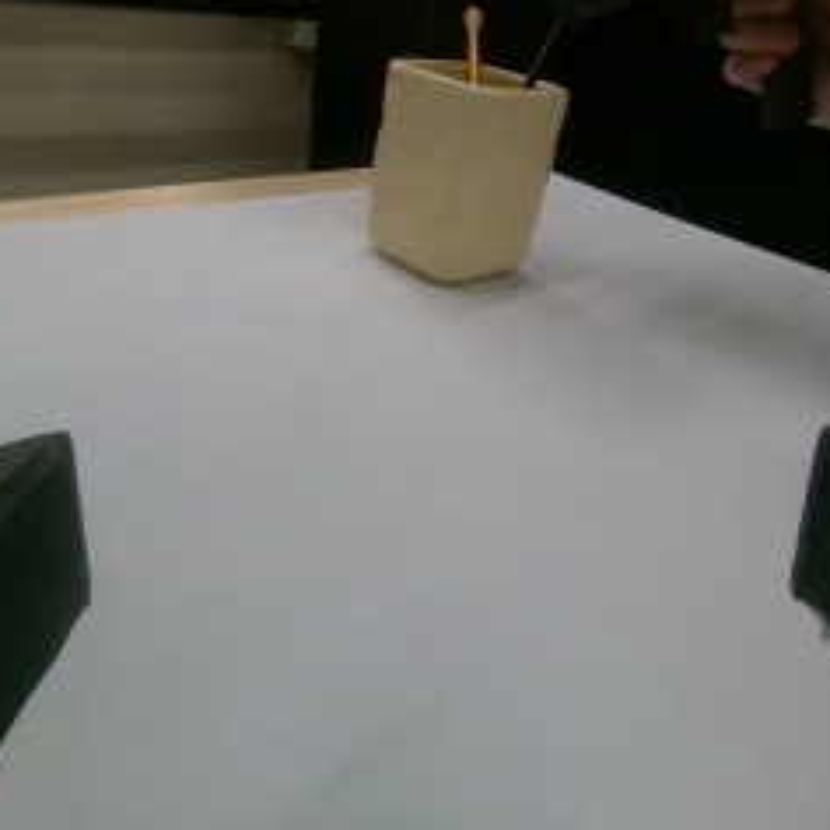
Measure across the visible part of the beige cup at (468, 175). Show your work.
True size ≈ 9.6 cm
Endpoints: (377, 154), (540, 192)
Size in the image = √((540 - 377)² + (192 - 154)²) = 167 px
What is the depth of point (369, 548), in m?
0.244
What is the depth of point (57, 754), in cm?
17.0
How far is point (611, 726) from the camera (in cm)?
19.8
